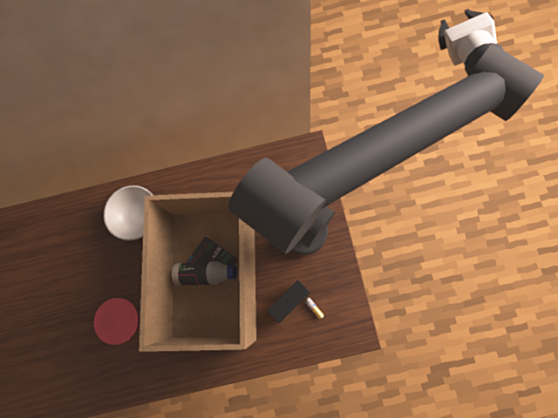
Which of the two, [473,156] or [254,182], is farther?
[473,156]

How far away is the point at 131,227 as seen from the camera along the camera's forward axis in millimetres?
1029

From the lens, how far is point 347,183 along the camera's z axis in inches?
21.75

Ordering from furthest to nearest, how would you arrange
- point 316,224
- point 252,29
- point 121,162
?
point 121,162
point 252,29
point 316,224

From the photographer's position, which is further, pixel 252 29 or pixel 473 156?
pixel 473 156

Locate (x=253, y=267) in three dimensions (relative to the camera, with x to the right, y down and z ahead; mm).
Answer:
(-57, 131, 961)

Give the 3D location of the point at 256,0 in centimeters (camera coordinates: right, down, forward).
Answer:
(-4.1, -38.3, 79.2)

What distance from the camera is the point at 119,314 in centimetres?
99.1

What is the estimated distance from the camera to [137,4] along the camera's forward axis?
73.5 cm

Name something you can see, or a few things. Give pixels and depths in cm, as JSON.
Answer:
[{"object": "bottle", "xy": [202, 273], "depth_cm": 92.2}, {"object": "coaster", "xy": [116, 321], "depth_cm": 98.8}, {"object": "bowl", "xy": [126, 212], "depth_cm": 103.8}, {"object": "box", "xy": [289, 301], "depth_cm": 92.6}]

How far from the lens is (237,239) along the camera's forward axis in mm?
1007

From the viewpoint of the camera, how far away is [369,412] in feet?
5.58

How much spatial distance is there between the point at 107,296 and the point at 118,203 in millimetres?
219

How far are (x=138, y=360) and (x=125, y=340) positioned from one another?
5.2 cm

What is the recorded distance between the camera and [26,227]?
1053 mm

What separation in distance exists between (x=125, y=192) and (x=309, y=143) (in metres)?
0.45

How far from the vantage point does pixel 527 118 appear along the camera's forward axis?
74.43 inches

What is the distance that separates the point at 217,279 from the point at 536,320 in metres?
1.44
